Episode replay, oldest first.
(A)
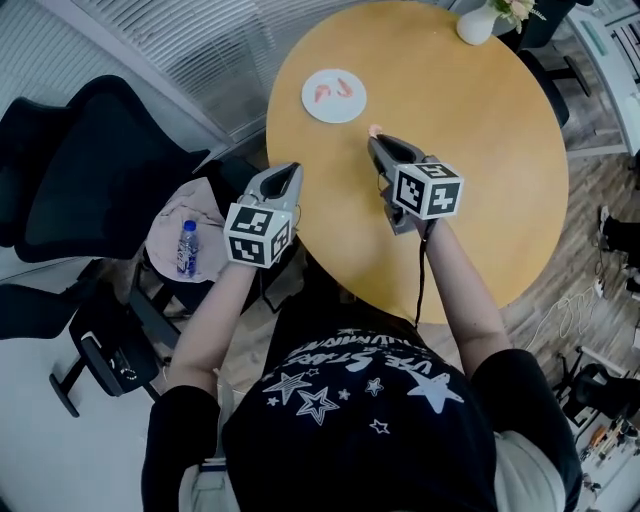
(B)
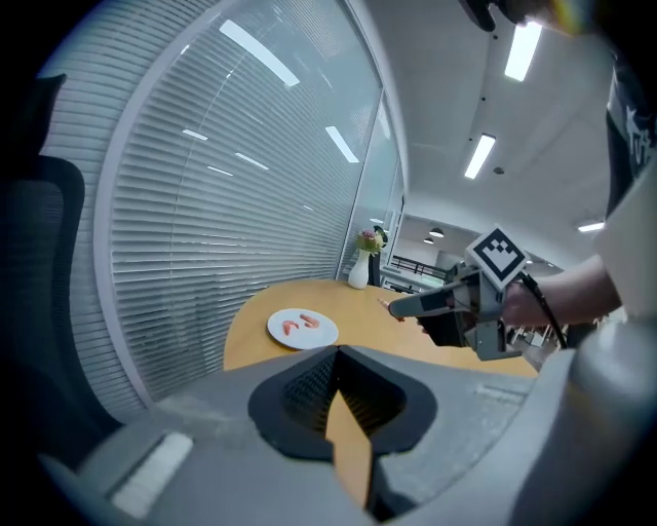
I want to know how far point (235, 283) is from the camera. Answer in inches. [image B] Approximately 18.3 inches
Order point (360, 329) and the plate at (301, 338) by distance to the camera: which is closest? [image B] The plate at (301, 338)
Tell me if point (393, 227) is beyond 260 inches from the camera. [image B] No
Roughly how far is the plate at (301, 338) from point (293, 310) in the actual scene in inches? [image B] Approximately 4.0 inches
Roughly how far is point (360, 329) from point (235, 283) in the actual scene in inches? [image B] Approximately 16.4 inches
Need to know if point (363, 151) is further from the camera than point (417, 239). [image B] No
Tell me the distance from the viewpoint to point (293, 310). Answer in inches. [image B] Approximately 14.8 inches
